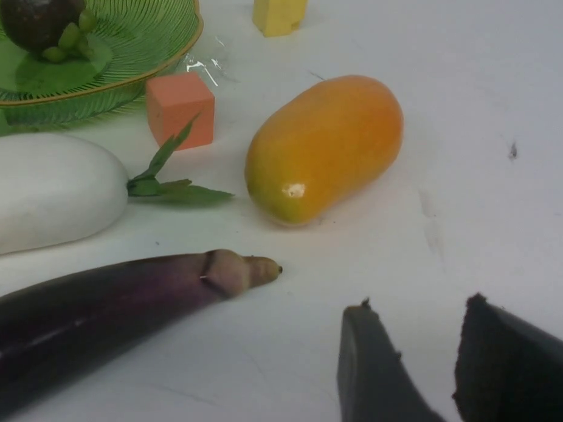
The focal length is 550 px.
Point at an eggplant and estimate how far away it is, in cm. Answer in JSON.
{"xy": [65, 331], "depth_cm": 20.6}
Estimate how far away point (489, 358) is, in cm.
10.3
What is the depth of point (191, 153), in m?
0.352
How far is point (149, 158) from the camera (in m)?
0.348
